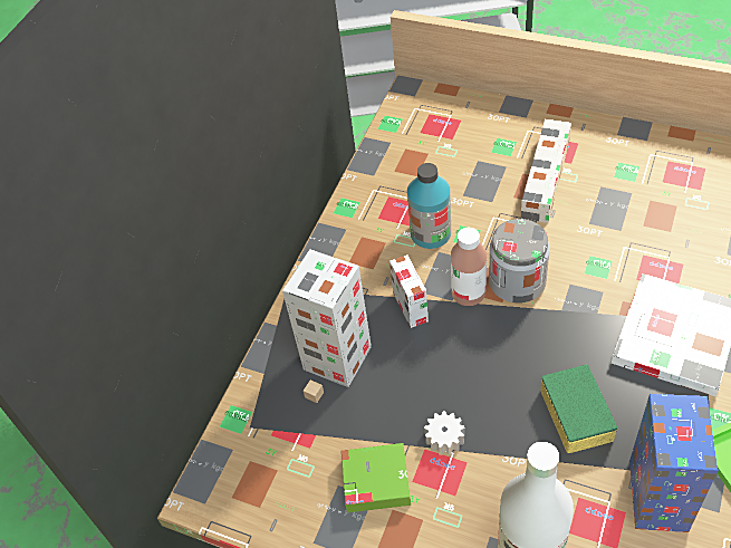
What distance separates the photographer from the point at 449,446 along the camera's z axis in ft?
3.967

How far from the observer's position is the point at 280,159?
1.580 meters

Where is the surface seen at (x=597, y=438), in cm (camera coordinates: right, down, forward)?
(30.0, 21.2, 119.6)

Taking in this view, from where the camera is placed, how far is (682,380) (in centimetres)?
124.7

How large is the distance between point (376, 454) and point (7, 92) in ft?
2.080

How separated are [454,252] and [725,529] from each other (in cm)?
49.4

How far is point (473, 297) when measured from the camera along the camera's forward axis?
1355 mm

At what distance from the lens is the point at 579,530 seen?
1.150 metres

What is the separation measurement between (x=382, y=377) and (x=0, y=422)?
1.264m

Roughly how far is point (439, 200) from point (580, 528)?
0.502 meters

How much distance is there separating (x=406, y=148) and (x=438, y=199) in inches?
9.66

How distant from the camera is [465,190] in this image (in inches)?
59.56

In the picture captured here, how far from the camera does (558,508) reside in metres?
0.946

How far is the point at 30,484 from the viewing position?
2.073 m

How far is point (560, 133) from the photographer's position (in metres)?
1.512

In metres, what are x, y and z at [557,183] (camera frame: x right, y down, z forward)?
(0.308, -0.145, 1.478)

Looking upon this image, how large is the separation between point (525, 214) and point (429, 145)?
0.757 feet

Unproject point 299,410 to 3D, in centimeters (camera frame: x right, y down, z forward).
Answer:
(-9.2, 19.1, 128.9)
